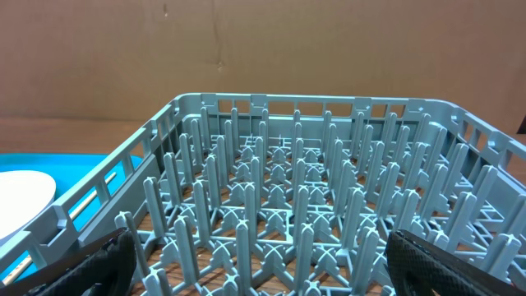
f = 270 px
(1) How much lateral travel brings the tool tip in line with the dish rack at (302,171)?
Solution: 2 in to the right, more or less.
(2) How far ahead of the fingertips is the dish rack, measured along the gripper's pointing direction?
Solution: The dish rack: 10 in.
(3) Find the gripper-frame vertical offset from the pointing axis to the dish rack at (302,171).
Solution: Go 4 in down.
